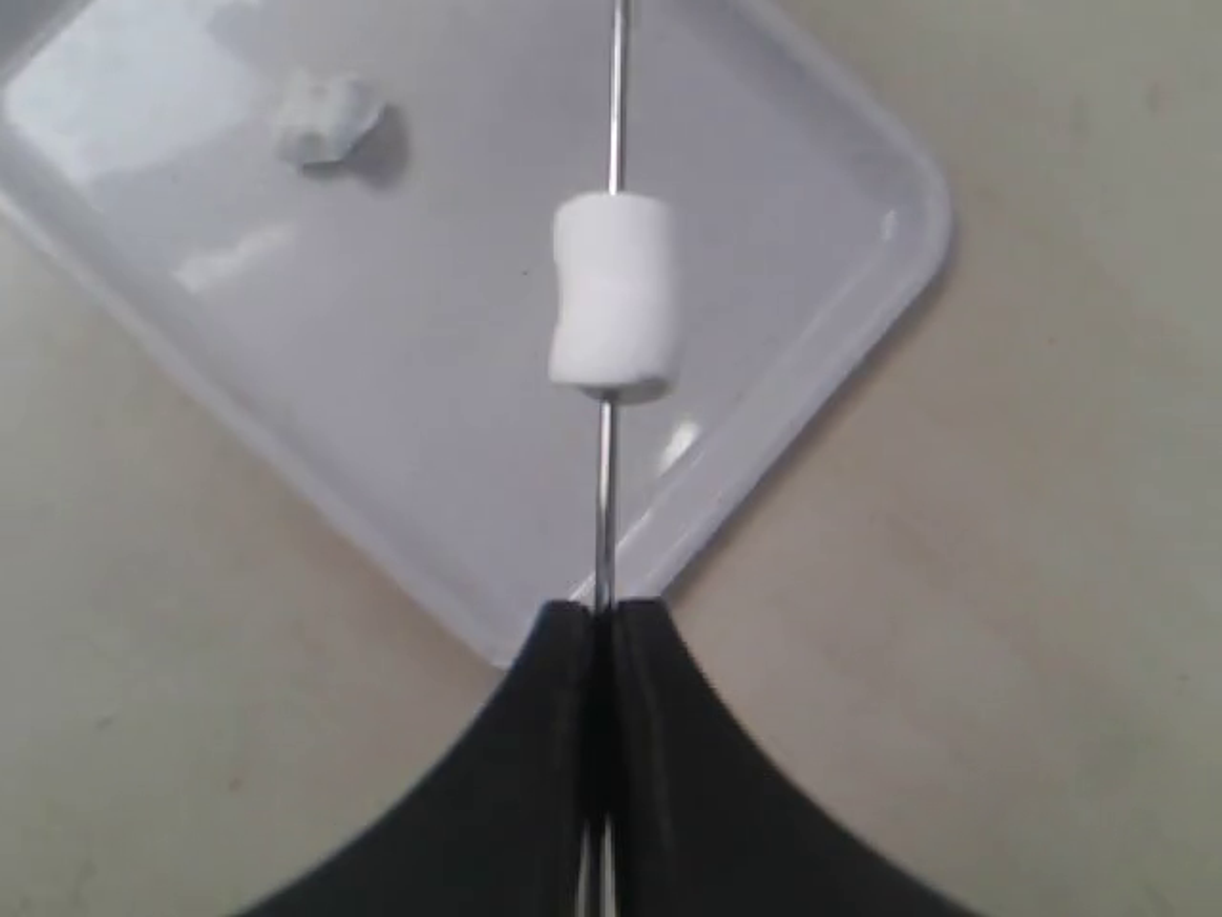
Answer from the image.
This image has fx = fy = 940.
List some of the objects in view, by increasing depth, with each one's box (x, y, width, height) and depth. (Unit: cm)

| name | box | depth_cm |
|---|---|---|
| white marshmallow | [550, 193, 132, 208] | 10.3 |
| small white crumpled piece | [273, 71, 113, 95] | 27.1 |
| white plastic tray | [0, 0, 951, 663] | 27.6 |

